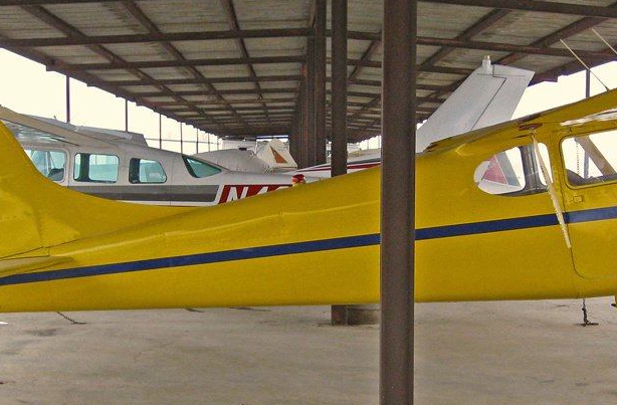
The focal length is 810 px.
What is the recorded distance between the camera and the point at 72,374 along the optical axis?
8.01m

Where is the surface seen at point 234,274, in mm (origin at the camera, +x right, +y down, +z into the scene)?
(-535, 538, 6094)

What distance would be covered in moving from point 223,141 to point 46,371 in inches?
1793

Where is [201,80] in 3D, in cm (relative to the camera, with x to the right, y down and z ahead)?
(-320, -370, 2554)

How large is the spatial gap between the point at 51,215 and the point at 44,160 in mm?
6619

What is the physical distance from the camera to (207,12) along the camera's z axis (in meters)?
15.9

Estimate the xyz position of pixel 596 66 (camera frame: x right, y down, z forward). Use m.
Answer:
(6.77, -3.21, 18.49)

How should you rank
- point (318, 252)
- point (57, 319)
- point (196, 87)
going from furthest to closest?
point (196, 87) > point (57, 319) > point (318, 252)

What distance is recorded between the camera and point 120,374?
7.98 m

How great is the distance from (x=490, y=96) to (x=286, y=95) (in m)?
17.0

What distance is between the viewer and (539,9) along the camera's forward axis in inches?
500

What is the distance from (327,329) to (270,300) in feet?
15.4

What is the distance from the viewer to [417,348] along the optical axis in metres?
9.11

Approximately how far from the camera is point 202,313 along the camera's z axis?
40.8 feet

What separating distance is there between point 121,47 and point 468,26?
333 inches

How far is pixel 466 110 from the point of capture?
52.1 ft

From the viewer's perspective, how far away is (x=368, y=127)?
148 ft

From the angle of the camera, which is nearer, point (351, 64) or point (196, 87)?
point (351, 64)

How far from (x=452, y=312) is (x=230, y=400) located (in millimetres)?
5737

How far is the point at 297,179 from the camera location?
14.0 m

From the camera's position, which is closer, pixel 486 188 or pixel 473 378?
pixel 486 188

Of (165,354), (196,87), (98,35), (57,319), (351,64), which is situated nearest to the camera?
(165,354)

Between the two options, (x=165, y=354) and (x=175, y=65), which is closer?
(x=165, y=354)
